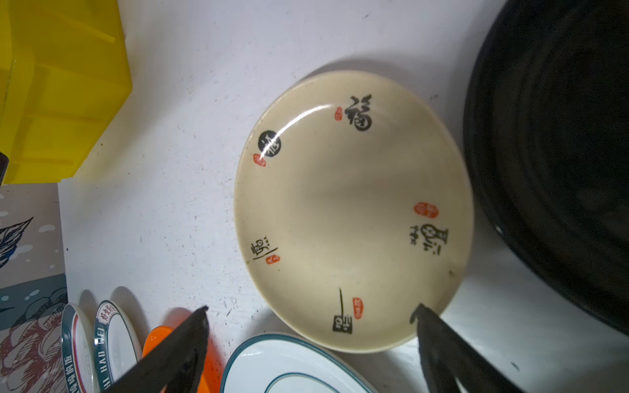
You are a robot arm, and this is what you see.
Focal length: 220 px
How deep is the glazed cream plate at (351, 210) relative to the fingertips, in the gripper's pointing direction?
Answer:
Roughly 58 millimetres.
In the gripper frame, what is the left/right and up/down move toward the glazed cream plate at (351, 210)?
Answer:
25 millimetres right and 16 millimetres up in the gripper's own frame.
